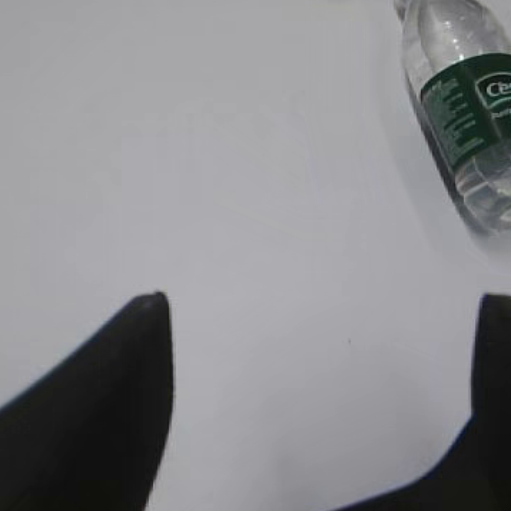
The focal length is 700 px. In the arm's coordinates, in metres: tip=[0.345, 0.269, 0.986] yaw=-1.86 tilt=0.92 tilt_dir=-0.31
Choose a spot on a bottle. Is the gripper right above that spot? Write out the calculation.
Bottle: pixel (510, 159)
Going straight down, the gripper lands at: (297, 494)
Error right in the picture ≈ 0.100 m
Error up in the picture ≈ 0.141 m
Picture right, in the arm's axes = (cos(yaw), sin(yaw)) = (cos(-1.86), sin(-1.86)) = (-0.285, -0.958)
Picture up, in the arm's axes = (-sin(yaw), cos(yaw)) = (0.958, -0.285)
Move = error right × picture right + error up × picture up = 0.100 × (-0.285, -0.958) + 0.141 × (0.958, -0.285) = (0.107, -0.136) m
New position = tip + move = (0.345, 0.269) + (0.107, -0.136) = (0.452, 0.133) m
Length of the move = √(0.107² + (-0.136)²) = 0.173 m
Lined up (within 0.02 m)? 0.173 ≥ 0.02, so no
